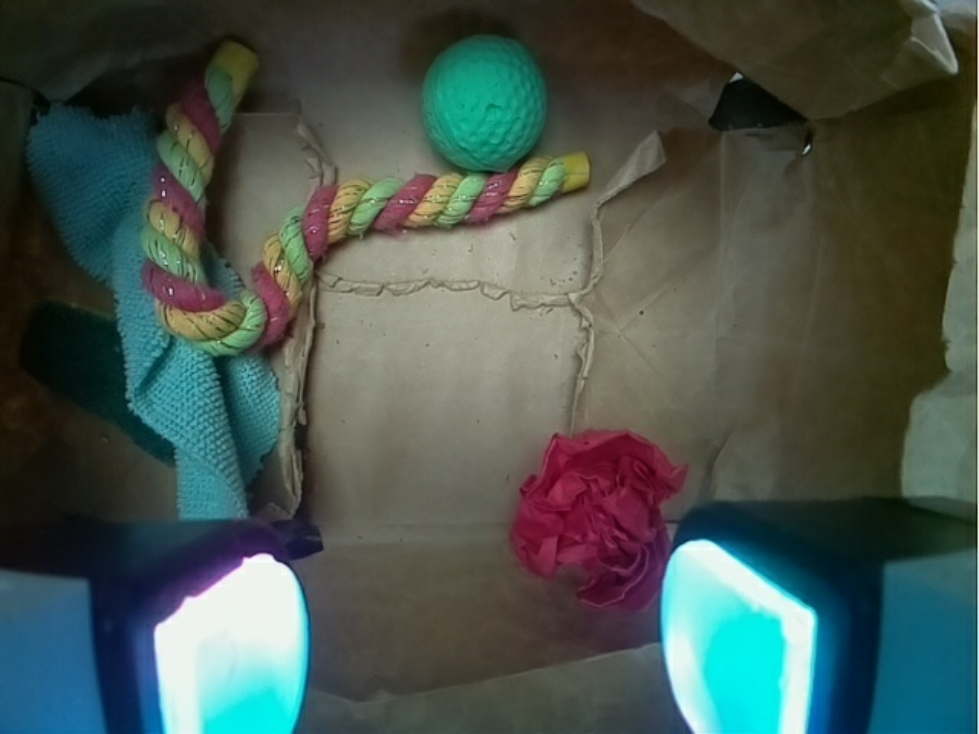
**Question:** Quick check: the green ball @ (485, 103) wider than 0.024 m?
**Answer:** Yes

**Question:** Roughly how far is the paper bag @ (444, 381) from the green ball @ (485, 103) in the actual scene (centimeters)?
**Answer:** 10.1

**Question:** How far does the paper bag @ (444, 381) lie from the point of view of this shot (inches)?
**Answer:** 8.0

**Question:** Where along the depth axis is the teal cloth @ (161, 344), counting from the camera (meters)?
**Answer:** 0.154

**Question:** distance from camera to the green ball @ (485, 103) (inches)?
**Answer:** 6.1

